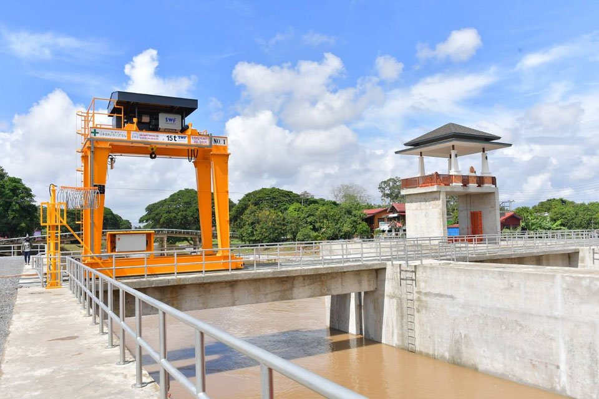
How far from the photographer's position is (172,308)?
3975 millimetres

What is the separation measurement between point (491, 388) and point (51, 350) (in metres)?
12.1

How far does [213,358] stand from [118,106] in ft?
32.9

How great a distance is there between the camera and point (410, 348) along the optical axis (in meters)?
17.6

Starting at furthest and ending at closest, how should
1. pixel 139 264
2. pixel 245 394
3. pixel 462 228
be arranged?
pixel 462 228, pixel 139 264, pixel 245 394

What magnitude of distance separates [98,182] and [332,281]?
367 inches

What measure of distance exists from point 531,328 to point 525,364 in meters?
1.11

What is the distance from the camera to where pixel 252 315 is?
85.5ft

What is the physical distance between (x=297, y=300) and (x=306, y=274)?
49.0 feet

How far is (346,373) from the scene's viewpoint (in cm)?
1584

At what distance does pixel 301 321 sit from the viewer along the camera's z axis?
24.3 meters

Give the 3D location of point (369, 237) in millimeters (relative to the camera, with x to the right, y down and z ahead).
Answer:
(8475, 4675, 56844)

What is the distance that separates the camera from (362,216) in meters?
60.1

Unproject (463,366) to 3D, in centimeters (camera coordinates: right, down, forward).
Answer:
(543, 553, 1546)

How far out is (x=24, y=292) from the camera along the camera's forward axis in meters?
13.5

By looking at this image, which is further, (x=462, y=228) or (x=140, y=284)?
(x=462, y=228)

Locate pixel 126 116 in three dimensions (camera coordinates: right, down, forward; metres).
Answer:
(-6.70, -3.22, 18.06)

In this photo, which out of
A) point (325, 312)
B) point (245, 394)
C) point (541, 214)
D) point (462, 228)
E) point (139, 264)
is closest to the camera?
point (245, 394)

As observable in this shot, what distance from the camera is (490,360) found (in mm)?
14625

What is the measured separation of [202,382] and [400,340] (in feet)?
52.1

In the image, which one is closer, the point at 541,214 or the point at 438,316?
the point at 438,316

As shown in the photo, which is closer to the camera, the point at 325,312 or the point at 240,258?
the point at 240,258

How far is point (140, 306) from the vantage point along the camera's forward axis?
5191 millimetres
